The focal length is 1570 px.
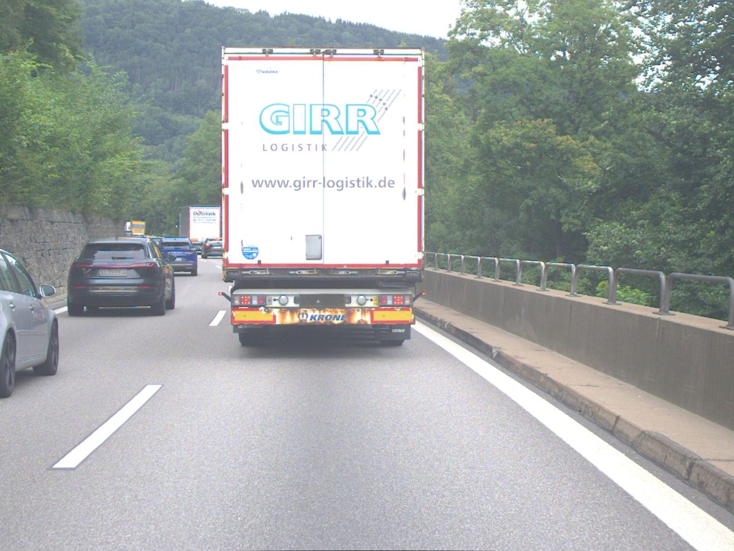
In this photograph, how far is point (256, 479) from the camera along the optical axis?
10.1m

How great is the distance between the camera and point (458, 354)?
21.4 m

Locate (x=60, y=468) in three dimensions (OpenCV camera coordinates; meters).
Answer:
(-2.08, 1.30, 10.66)

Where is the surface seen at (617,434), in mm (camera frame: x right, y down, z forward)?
(1967, 1237, 12339)

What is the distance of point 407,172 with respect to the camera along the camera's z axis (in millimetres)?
19183

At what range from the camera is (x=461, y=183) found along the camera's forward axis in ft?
230

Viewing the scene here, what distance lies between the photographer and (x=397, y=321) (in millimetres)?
19424

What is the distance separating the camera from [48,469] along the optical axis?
10613mm

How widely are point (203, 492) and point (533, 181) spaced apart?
45.6 meters

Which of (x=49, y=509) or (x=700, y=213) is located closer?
(x=49, y=509)

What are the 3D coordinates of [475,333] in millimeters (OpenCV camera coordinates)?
(1688, 898, 24458)

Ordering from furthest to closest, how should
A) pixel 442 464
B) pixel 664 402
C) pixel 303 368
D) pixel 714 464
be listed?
pixel 303 368 → pixel 664 402 → pixel 442 464 → pixel 714 464

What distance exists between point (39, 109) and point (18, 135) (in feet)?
2.56

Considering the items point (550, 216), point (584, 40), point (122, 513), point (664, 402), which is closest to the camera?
point (122, 513)

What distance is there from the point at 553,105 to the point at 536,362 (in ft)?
122

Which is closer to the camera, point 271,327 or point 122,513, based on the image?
point 122,513

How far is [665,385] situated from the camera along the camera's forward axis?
14.0 metres

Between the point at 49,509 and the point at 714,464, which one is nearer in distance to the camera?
the point at 49,509

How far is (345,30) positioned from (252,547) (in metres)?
12.0

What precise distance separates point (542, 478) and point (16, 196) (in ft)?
91.7

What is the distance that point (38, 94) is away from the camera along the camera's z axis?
35.3m

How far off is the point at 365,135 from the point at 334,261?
1568mm

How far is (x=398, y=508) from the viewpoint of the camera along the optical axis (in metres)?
9.06
